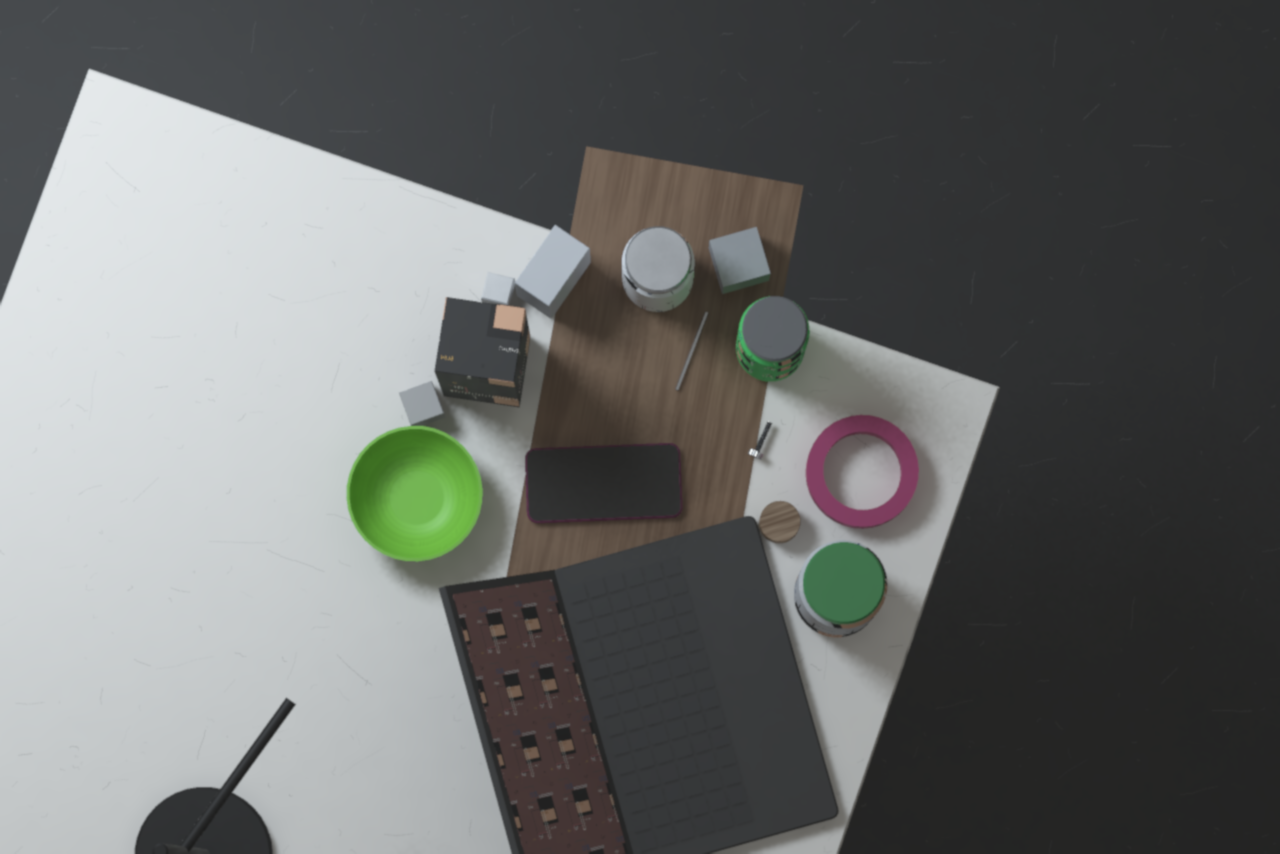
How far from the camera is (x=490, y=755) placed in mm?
3785

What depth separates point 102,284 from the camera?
4004 millimetres

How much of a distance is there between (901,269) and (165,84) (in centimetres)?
88.1

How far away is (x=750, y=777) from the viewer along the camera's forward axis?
393.7 cm

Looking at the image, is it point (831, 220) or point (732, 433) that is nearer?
point (732, 433)

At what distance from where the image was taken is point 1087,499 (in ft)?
15.486

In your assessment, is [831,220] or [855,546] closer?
[855,546]

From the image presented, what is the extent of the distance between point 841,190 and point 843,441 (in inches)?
32.56

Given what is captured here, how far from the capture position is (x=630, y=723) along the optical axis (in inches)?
155.19

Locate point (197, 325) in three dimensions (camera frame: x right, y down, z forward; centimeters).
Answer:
(-43.1, -9.9, 400.0)

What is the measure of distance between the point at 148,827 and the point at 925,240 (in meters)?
1.296

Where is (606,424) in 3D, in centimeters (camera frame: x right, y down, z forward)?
(-3.3, -0.2, 398.8)

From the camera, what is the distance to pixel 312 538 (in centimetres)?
397.6

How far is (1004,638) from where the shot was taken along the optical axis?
4.702 m

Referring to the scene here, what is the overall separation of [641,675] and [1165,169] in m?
1.152

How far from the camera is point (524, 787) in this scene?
3812 mm
